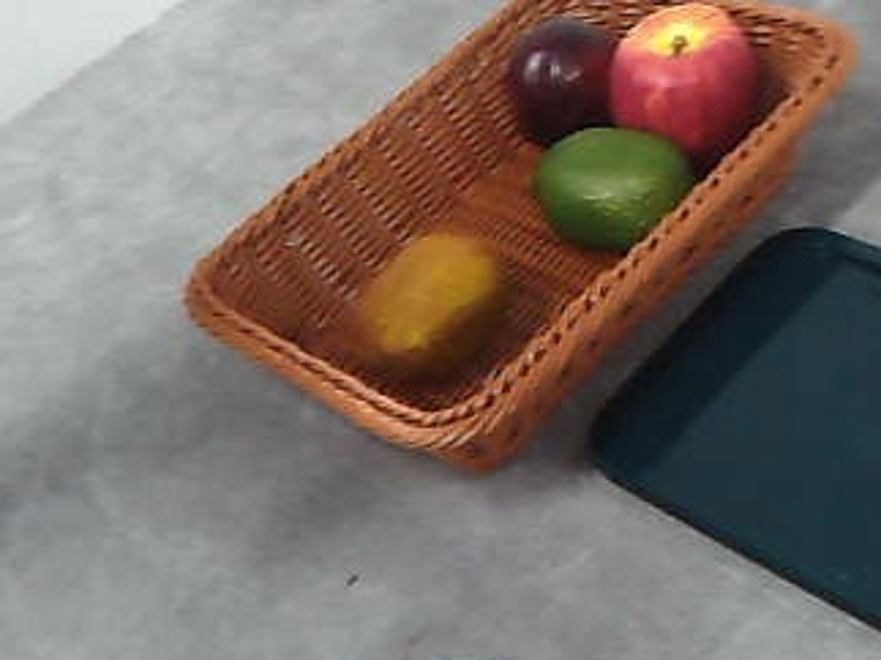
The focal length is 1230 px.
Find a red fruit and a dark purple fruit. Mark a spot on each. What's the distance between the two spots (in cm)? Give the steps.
Red fruit: pixel (683, 80), depth ~ 55.0 cm
Dark purple fruit: pixel (557, 75), depth ~ 59.1 cm
Gap across the image ~ 5.6 cm
Depth gap = 59.1 - 55.0 = 4.1 cm
Straight-line distance = sqrt(gap across the image**2 + depth gap**2) = sqrt(5.6**2 + 4.1**2) = 6.9 cm
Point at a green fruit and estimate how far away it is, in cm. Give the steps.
Location: (612, 184)
Edge pixels: (558, 227), (656, 136)
Size in the image = sqrt((656 - 558)**2 + (227 - 136)**2) = 134 px
Actual size ~ 5.9 cm
Distance = focal length * actual size / size in the image = 1230 * 5.9 / 134 = 54.2 cm
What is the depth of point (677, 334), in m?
0.55
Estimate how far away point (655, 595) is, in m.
0.47
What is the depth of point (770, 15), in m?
0.58
